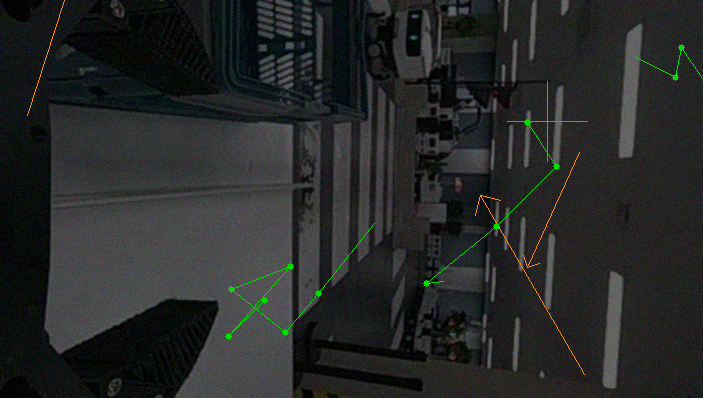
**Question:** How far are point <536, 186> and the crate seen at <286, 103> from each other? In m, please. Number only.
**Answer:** 7.88

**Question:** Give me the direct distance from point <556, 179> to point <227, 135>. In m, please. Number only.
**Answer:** 6.44

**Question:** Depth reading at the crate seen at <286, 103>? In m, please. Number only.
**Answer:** 0.25

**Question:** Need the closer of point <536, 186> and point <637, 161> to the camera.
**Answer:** point <637, 161>

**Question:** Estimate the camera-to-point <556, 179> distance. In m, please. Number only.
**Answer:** 5.86

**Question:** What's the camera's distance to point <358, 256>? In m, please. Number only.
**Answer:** 4.20

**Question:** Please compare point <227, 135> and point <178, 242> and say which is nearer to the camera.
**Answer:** point <178, 242>

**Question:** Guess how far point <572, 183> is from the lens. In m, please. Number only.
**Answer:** 5.04

